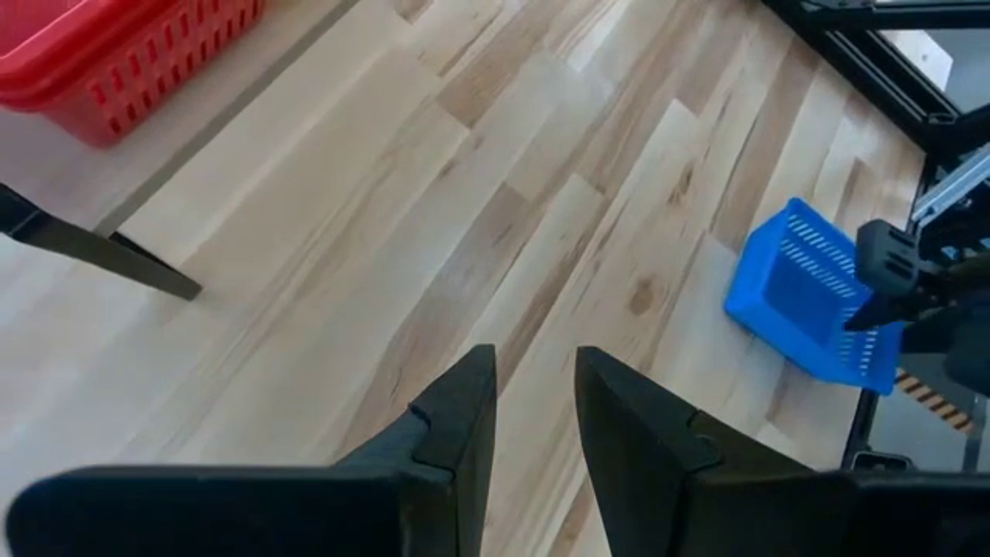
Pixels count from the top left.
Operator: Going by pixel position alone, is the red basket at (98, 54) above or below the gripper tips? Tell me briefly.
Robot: The red basket at (98, 54) appears above the gripper tips in the image.
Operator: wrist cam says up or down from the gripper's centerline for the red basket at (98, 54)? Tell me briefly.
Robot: Up from the camera's view.
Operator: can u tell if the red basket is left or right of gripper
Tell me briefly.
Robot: Easy: left.
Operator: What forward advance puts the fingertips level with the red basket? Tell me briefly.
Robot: It's 4.9 centimeters.
